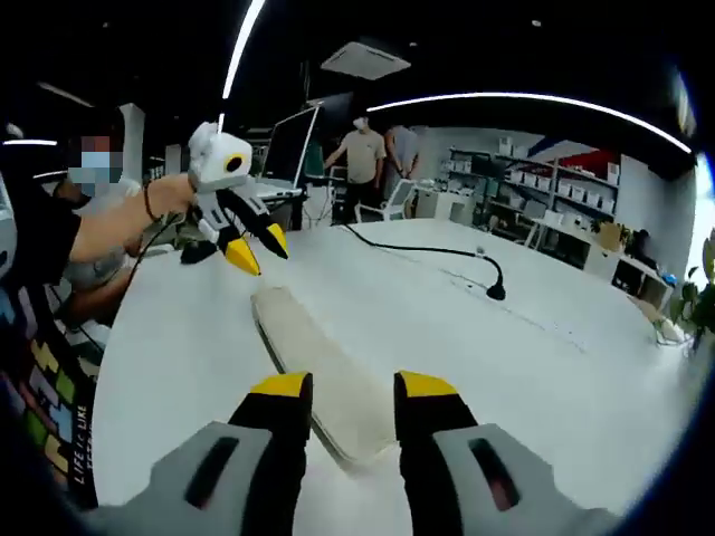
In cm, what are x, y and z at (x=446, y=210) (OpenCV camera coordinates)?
(135.4, -83.4, 320.3)

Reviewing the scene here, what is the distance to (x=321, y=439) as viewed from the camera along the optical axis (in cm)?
14.4

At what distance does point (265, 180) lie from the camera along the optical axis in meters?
0.765

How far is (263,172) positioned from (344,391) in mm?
850

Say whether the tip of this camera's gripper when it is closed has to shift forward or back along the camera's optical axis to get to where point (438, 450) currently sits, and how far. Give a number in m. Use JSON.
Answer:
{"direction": "back", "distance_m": 0.077}

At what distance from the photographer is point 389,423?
0.469ft

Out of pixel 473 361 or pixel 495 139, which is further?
pixel 495 139

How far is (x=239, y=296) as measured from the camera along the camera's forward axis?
327 millimetres

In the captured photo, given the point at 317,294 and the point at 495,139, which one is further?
the point at 495,139

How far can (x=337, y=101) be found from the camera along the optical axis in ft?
5.038

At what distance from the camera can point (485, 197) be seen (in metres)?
3.214

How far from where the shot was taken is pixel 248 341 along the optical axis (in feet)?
0.790

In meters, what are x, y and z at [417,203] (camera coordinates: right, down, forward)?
(0.927, -0.929, 3.276)

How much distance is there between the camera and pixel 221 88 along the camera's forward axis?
2867 millimetres

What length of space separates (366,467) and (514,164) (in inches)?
204.63

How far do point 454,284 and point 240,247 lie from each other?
0.361 meters

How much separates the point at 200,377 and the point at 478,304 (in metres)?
0.396

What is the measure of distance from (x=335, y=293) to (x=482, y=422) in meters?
0.270

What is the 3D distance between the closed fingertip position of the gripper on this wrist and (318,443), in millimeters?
87

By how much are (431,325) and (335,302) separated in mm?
139

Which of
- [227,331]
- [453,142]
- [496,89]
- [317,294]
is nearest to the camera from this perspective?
[227,331]

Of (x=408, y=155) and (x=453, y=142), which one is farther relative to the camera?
(x=453, y=142)

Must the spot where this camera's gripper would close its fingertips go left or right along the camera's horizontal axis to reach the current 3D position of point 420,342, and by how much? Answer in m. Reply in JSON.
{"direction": "right", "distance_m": 0.068}

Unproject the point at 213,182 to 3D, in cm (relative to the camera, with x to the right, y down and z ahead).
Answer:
(-17.1, -10.4, 23.8)

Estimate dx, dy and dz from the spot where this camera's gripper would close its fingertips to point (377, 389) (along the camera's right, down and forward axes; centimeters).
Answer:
(0.8, 4.3, 4.5)

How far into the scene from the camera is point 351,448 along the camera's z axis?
4.83 inches

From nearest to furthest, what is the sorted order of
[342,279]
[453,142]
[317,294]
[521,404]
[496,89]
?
[521,404], [317,294], [342,279], [496,89], [453,142]
